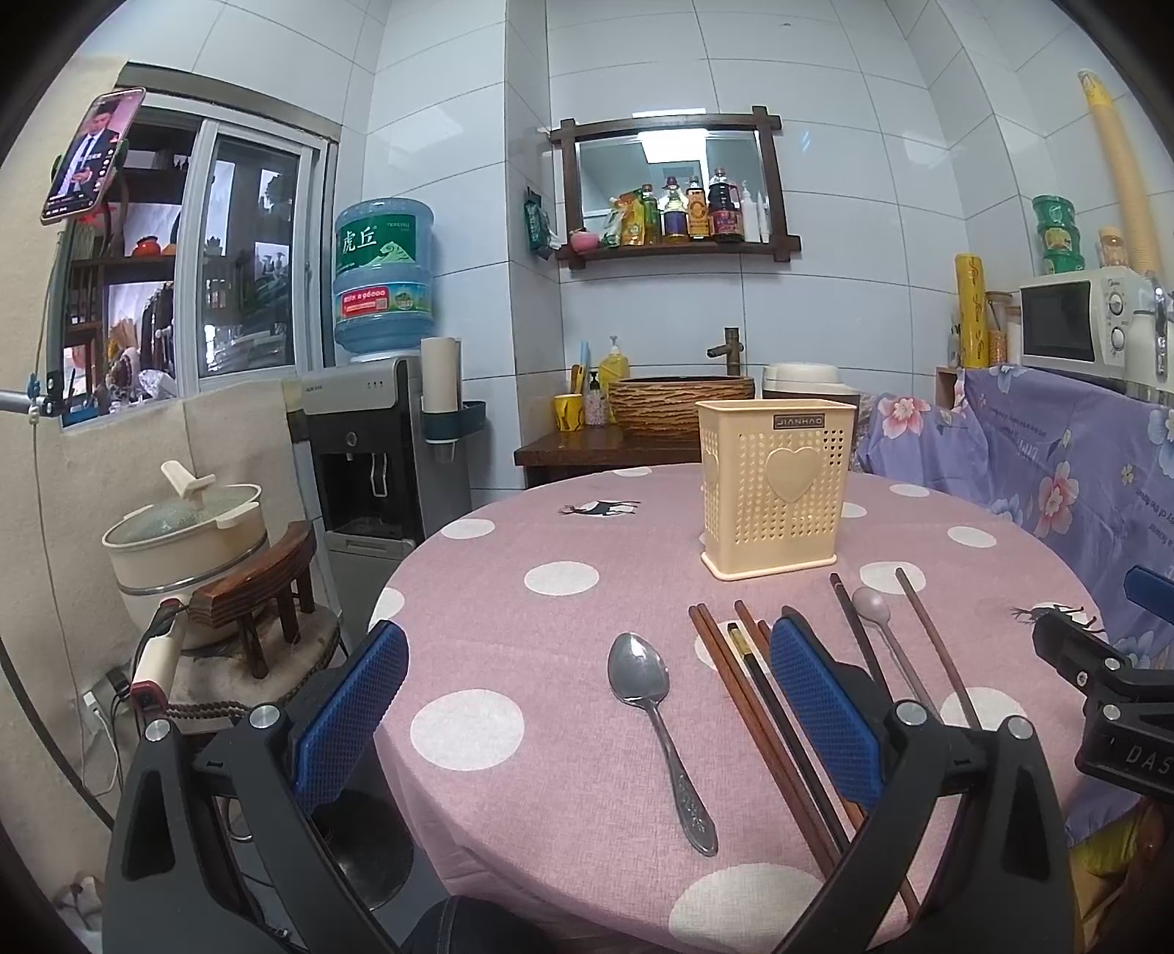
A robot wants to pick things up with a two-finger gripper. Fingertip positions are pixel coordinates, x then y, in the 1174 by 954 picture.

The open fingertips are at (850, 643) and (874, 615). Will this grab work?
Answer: No

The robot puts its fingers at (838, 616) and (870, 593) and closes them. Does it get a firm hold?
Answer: Yes

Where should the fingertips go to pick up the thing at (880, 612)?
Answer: [[835, 618], [895, 598]]

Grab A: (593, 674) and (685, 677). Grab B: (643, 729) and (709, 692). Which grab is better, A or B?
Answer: A

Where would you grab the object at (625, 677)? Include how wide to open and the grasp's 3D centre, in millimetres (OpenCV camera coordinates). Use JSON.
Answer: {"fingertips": [[593, 698], [671, 654]], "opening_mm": 65, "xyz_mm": [29, 114, 264]}

